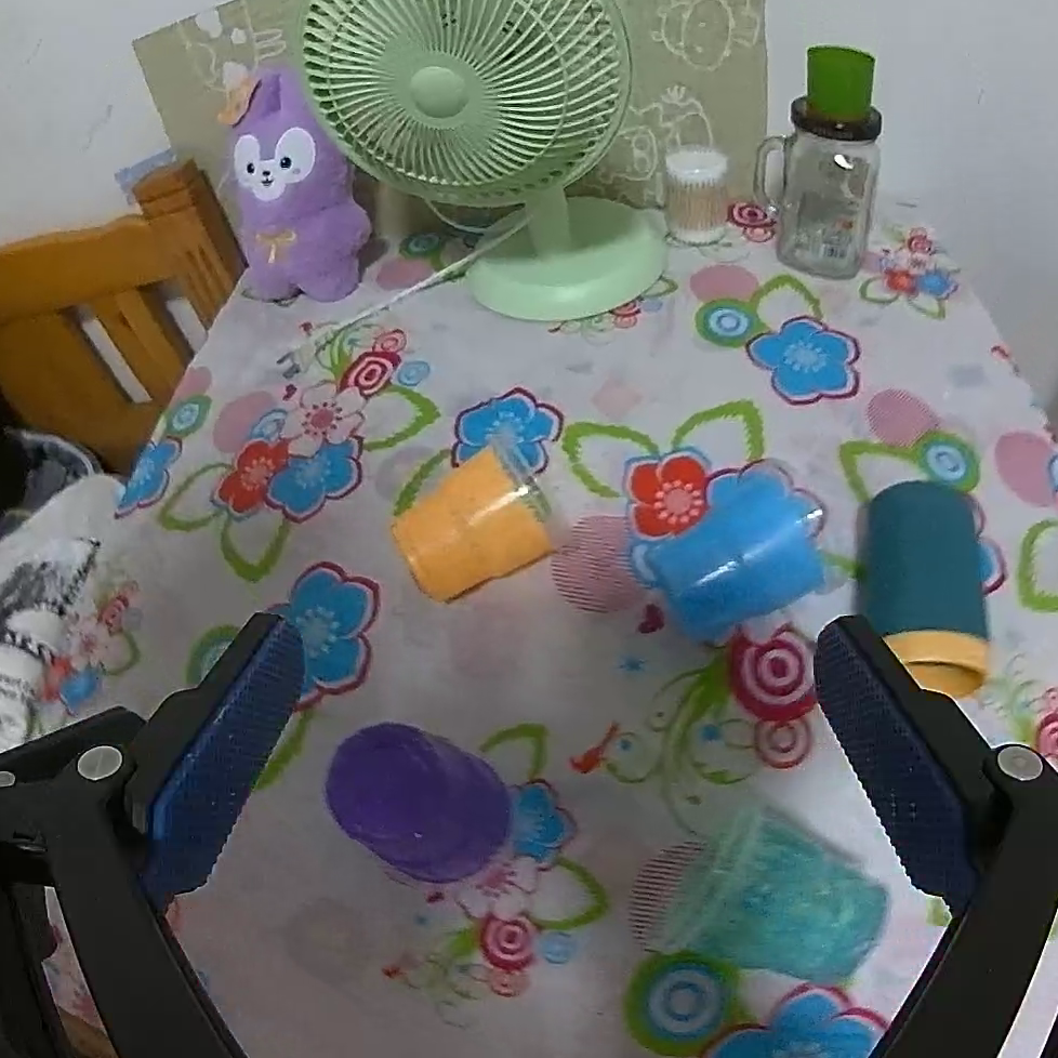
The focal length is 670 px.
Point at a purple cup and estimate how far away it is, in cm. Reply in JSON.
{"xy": [421, 803], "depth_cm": 22.2}
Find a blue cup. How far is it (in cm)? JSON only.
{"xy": [752, 558], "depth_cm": 29.9}
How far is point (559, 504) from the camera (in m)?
0.408
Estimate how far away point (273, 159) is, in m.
0.519
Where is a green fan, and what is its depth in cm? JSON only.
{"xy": [463, 51], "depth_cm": 32.8}
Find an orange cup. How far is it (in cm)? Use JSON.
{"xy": [475, 529], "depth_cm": 33.6}
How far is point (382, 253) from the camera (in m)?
0.640
